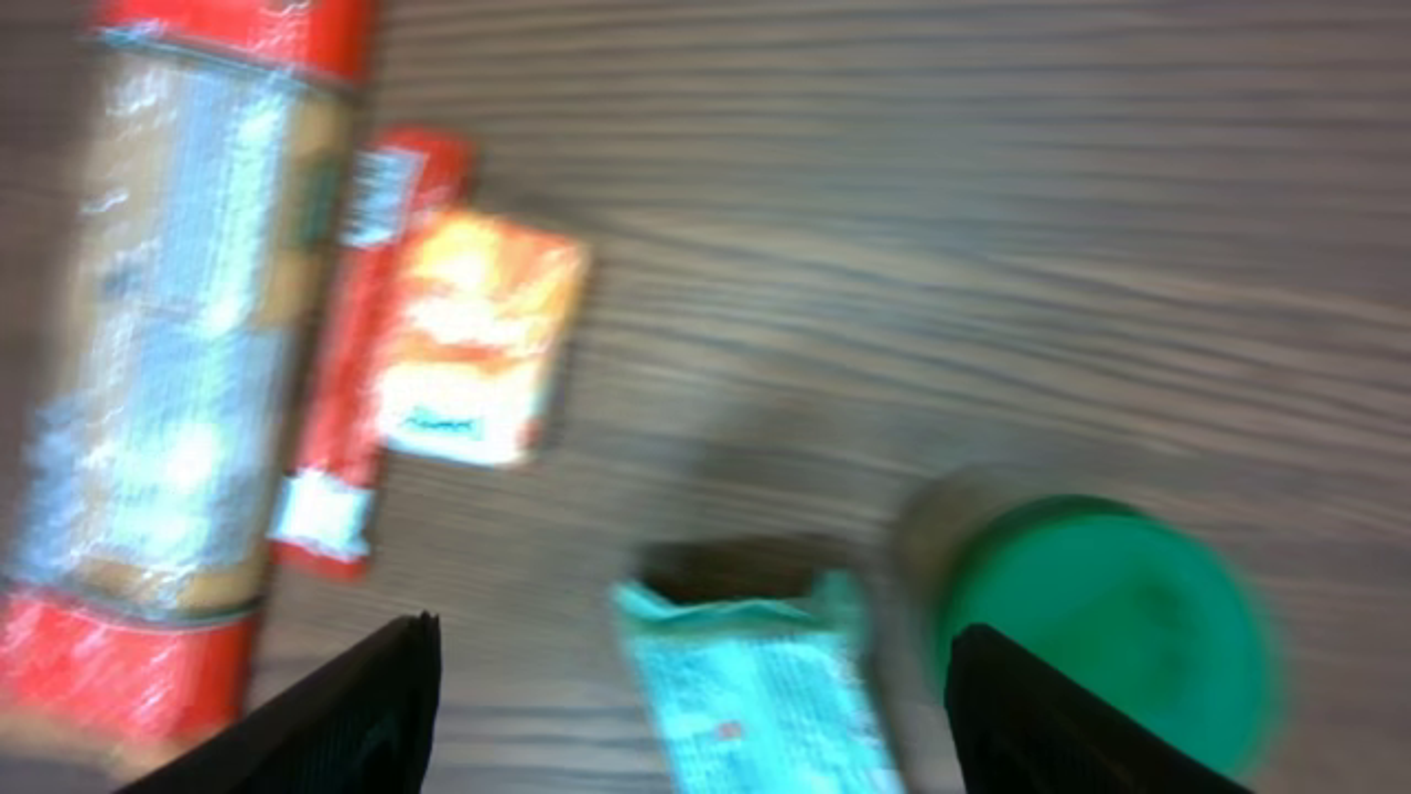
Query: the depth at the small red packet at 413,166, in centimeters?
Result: That's 23.8 cm.
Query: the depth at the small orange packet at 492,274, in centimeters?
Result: That's 21.8 cm.
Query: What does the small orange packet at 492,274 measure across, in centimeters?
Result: It's about 5.2 cm across.
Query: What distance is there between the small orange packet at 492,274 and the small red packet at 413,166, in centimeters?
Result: Somewhere around 5.5 cm.
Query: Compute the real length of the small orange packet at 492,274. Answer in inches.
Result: Roughly 3.0 in.
